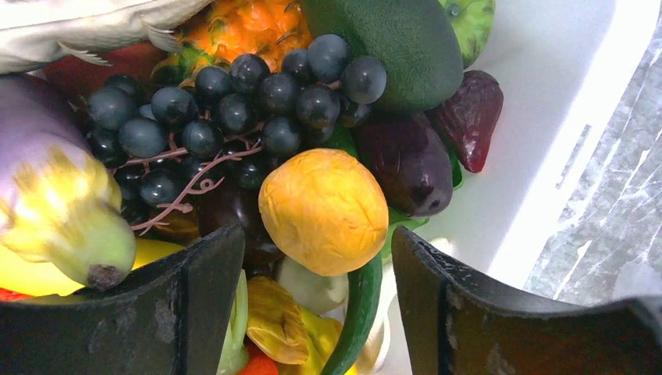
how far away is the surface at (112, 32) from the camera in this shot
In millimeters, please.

It's 142 mm away.

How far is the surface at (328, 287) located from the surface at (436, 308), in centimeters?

Straight line: 14.8 cm.

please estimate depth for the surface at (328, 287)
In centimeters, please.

It's roughly 22.6 cm from the lens.

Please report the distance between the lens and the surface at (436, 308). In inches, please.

The depth is 3.3 in.

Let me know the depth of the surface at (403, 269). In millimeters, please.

Its depth is about 122 mm.

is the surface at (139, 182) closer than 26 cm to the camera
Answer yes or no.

Yes.

